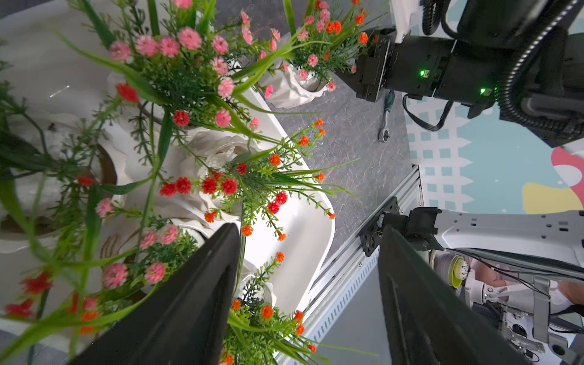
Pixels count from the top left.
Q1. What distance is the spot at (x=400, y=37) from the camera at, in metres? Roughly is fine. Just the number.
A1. 0.23

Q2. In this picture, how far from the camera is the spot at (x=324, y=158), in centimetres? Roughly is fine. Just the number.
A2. 44

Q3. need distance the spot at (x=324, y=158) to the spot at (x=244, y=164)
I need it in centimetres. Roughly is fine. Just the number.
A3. 30

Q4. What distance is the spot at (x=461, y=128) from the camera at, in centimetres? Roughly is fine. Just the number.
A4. 61

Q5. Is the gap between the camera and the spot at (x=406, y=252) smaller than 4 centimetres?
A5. no

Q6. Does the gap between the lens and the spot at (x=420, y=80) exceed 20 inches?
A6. no

